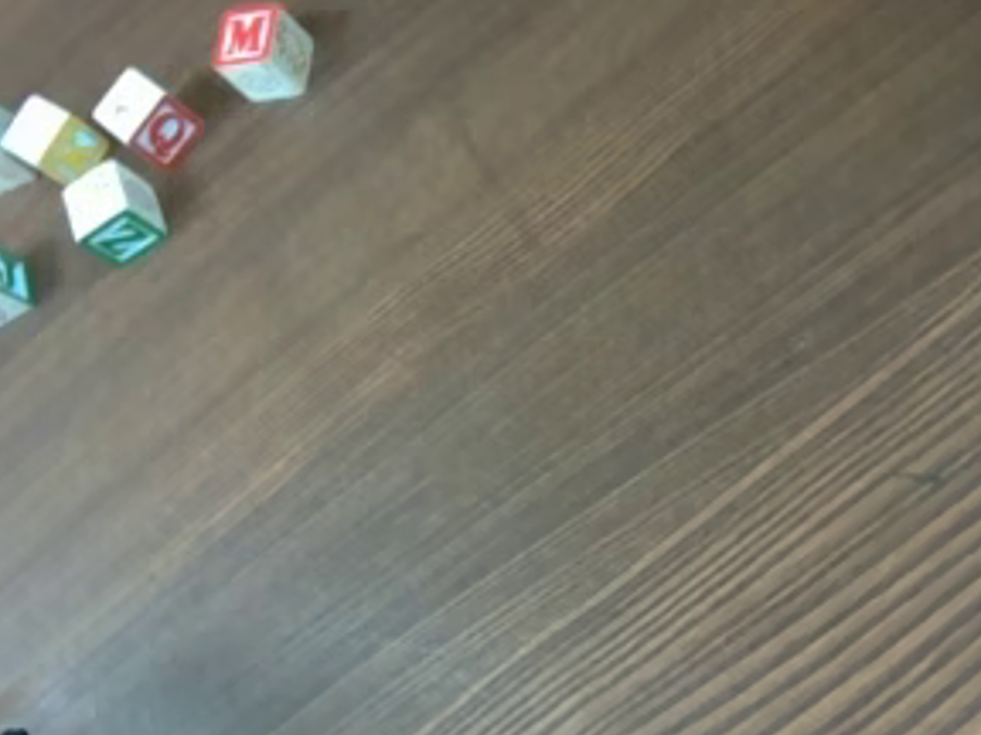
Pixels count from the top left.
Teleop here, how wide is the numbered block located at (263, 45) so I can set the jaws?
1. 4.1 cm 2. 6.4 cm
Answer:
1.
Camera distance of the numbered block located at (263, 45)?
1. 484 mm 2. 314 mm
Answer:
1.
